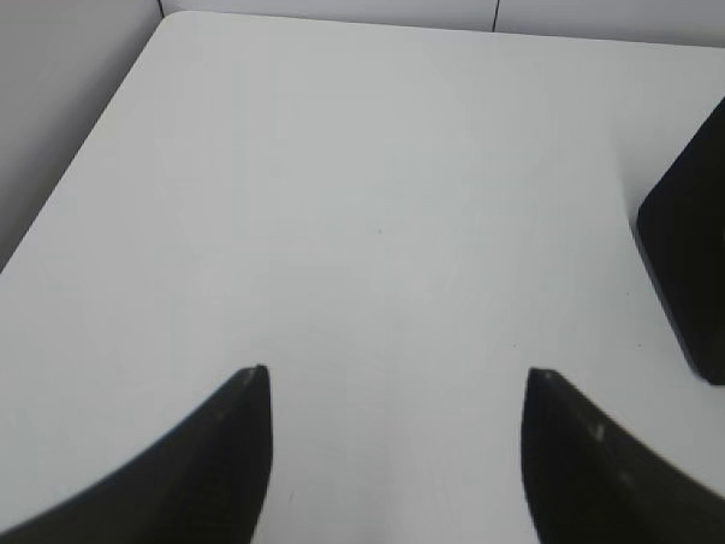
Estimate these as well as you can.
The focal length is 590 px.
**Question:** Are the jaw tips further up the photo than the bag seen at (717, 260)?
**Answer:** no

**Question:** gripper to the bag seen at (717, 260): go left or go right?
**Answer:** right

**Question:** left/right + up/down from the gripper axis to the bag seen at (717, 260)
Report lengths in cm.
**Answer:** 19.6 cm right, 6.0 cm down

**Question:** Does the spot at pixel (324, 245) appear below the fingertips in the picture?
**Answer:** no

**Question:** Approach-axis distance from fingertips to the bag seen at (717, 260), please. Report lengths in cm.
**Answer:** 23.4 cm

